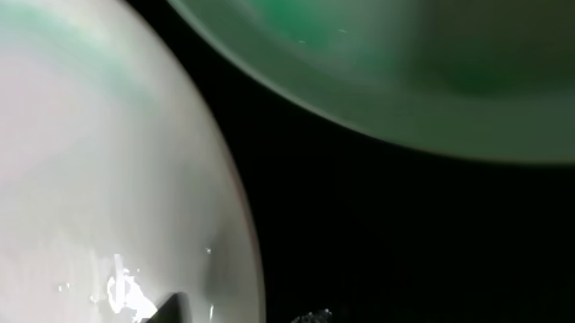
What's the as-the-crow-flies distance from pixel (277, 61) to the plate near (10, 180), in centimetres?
Estimated: 8.1 centimetres.

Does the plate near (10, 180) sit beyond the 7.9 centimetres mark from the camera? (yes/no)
yes

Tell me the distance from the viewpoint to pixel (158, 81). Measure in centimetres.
Pixel (158, 81) sits about 9.7 centimetres away.

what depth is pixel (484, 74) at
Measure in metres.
Pixel (484, 74) sits about 0.094 metres away.

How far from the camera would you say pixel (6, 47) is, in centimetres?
Its depth is about 10.0 centimetres.

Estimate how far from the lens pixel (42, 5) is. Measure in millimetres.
Looks like 97 millimetres.

